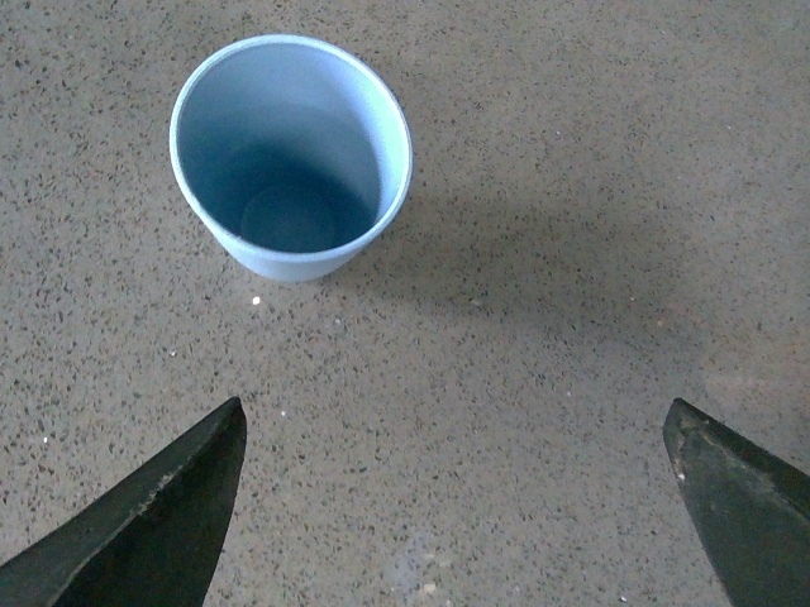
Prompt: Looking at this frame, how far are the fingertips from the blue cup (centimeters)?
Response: 17.6

